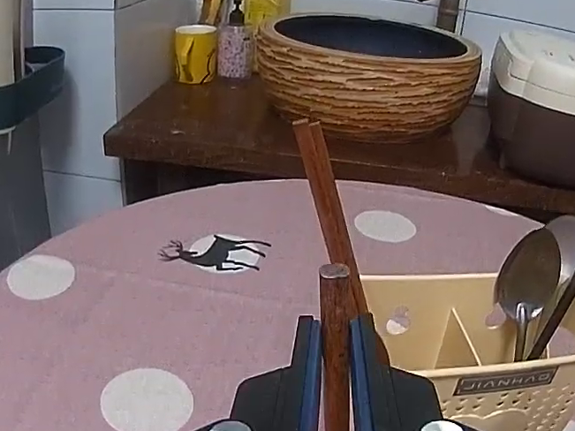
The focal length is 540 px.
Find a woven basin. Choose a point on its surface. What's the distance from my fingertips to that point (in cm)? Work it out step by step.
Where the fingertips would meet: at (335, 333), depth ~ 13.1 cm
Woven basin: at (376, 79), depth ~ 75.1 cm
Forward = object depth - fingertip depth = 75.1 - 13.1 = 62.0 cm
Right of the fingertips ~ 5.7 cm
Down from the fingertips ~ -19.3 cm
Straight-line distance = sqrt(forward**2 + right**2 + down**2) = sqrt(62.0**2 + 5.7**2 + (-19.3)**2) = 65.2 cm
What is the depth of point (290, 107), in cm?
83.8
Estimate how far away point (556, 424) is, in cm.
26.2
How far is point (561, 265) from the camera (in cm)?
28.1
